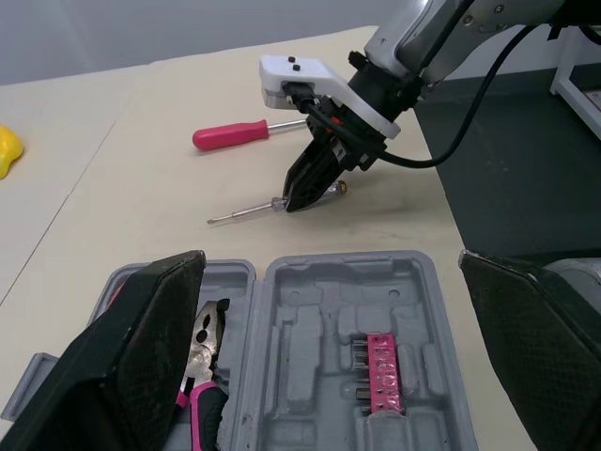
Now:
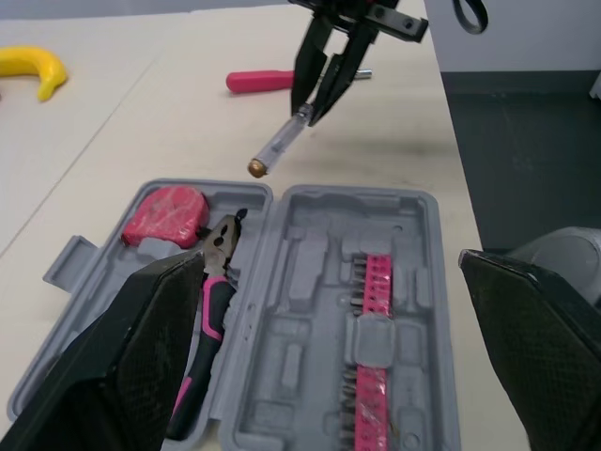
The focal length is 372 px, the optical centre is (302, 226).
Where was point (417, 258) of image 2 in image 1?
[421, 330]
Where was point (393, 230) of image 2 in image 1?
[390, 296]
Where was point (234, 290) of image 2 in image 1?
[225, 396]
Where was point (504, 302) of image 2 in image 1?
on the gripper
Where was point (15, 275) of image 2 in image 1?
out of view
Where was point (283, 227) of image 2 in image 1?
[271, 311]
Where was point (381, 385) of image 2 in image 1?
out of view
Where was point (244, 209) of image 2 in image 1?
[226, 299]
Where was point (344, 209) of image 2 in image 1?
[334, 278]
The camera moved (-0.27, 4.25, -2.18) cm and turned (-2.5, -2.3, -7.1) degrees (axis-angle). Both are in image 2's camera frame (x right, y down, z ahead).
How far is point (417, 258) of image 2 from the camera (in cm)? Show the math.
Match in image 1: (421, 330)
Lens distortion: small
Corrected for the turn = (421, 330) rotated by (2.5, 2.3, 7.1) degrees = (423, 329)
Shift in y = 329 - 258 = 71 px
Pixels from centre = 329 - 226 = 103 px
Depth = (focal length · move down - pixels from centre · move ahead) / shift = (372 · 4.25 - 103 · (-2.18)) / 71 = (1581 - (-224.54)) / 71 = 1805.54 / 71 = 25.4 cm
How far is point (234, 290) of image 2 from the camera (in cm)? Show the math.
Match in image 1: (225, 396)
Lens distortion: small
Corrected for the turn = (225, 396) rotated by (2.5, 2.3, 7.1) degrees = (223, 366)
Shift in y = 366 - 290 = 76 px
Pixels from centre = 366 - 226 = 140 px
Depth = (focal length · move down - pixels from centre · move ahead) / shift = (372 · 4.25 - 140 · (-2.18)) / 76 = (1581 - (-305.2)) / 76 = 1886.2 / 76 = 24.8 cm
